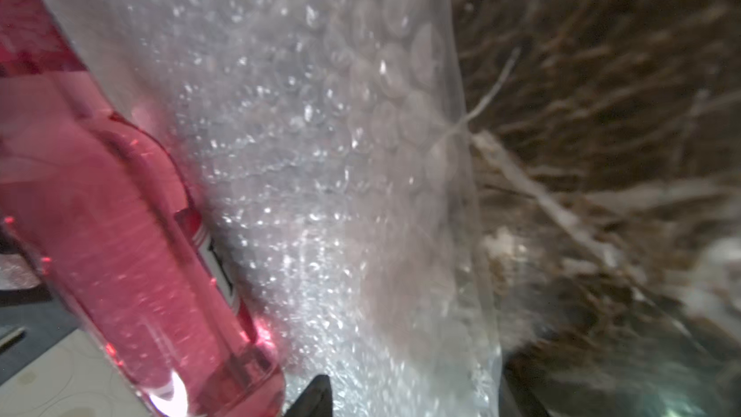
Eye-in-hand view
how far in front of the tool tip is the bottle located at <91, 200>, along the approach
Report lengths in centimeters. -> 4.2
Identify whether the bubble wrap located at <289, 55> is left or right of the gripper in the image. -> left
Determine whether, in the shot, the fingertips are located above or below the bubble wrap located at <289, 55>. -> below
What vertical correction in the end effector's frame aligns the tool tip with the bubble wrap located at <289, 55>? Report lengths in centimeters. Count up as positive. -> 8.8
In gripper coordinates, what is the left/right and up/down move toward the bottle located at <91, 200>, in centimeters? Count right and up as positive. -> (-12.6, 4.2)
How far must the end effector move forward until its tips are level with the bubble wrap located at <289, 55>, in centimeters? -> 3.1
